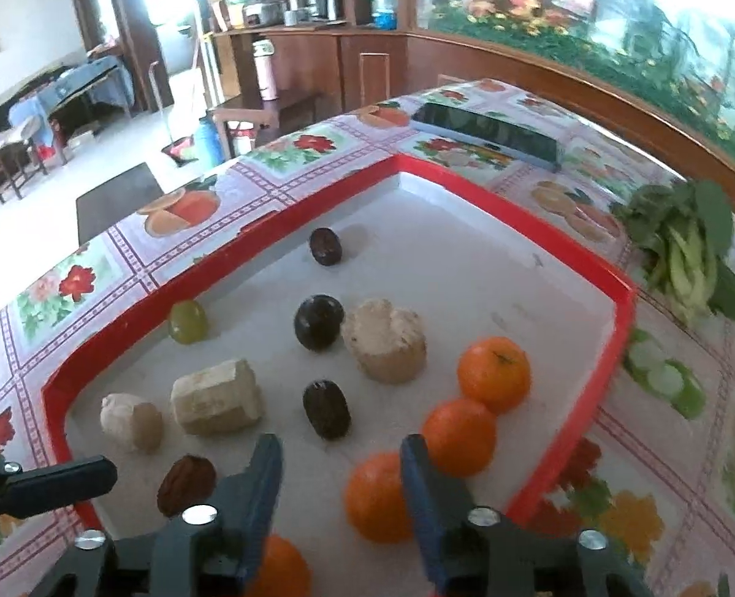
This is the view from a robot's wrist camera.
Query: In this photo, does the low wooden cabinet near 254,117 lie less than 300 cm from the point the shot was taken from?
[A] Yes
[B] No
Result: [A] Yes
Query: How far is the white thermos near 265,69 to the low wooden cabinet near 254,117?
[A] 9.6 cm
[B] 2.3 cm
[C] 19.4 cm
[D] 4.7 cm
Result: [C] 19.4 cm
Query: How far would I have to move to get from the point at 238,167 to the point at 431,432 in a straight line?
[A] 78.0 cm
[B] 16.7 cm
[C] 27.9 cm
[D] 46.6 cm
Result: [C] 27.9 cm
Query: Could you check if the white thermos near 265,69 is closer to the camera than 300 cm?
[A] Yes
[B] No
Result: [A] Yes
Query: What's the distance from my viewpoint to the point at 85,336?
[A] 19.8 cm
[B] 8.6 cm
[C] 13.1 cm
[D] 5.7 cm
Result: [A] 19.8 cm
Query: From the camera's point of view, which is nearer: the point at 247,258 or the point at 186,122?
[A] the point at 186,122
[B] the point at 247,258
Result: [B] the point at 247,258
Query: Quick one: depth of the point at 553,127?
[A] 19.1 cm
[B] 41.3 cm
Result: [B] 41.3 cm
